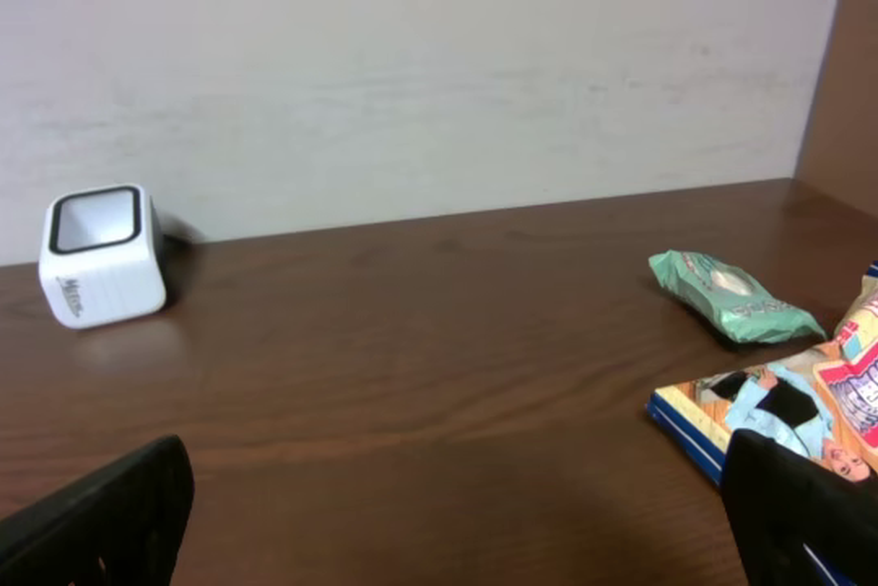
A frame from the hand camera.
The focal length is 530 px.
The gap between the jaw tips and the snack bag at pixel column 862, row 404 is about 30 cm.
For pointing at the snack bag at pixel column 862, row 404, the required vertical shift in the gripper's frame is down.
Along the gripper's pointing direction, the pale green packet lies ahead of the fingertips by 30 cm.
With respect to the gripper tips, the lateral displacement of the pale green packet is 20 cm to the right.
